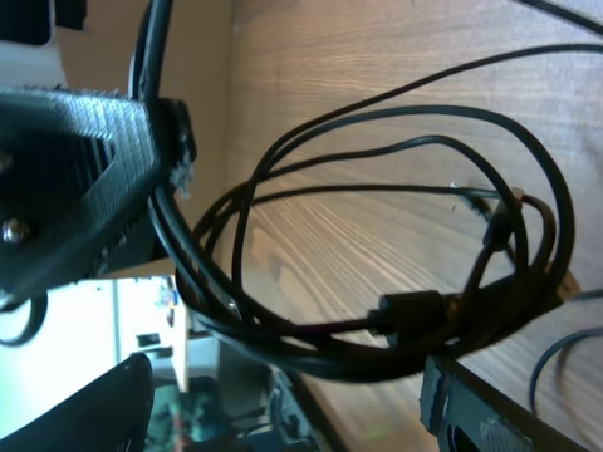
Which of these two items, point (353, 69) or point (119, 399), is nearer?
point (119, 399)

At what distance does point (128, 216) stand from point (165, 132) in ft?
0.09

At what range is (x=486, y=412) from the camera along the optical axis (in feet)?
0.23

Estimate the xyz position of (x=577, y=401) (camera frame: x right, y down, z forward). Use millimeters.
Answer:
(144, 91, 213)

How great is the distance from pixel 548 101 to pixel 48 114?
0.769 ft

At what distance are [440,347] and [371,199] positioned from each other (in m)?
0.28

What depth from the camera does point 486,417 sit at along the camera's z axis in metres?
0.07

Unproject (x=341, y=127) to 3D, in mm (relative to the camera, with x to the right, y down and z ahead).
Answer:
(40, -100, 416)

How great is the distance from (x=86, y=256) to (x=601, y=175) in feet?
0.74

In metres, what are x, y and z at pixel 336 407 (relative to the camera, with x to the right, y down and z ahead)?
(0.038, 0.200, 0.449)

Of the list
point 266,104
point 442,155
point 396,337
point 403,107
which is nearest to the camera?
point 396,337

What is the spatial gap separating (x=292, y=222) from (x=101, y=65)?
1.461 ft

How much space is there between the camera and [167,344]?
2554 millimetres

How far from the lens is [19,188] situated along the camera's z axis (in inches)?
4.46

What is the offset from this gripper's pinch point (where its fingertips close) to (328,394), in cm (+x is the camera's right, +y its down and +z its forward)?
(3.3, 15.8, 36.8)

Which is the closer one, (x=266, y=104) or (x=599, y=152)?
(x=599, y=152)

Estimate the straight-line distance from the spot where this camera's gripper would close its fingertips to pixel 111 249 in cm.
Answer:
6.5

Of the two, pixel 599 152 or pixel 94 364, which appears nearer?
pixel 599 152

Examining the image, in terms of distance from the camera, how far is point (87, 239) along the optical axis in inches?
4.18

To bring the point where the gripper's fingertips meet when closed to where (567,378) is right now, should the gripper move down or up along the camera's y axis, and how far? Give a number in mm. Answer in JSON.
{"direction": "down", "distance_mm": 47}

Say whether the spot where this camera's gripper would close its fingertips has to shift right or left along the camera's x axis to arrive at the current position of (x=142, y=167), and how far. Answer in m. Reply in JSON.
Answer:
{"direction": "left", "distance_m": 0.034}

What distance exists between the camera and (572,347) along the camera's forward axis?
0.702ft

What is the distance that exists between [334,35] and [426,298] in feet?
1.25

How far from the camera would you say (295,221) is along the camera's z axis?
1.724ft

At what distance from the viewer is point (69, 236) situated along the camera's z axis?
107 mm

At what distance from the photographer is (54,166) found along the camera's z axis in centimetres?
10.8

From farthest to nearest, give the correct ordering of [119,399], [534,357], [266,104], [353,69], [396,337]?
[266,104]
[353,69]
[534,357]
[396,337]
[119,399]
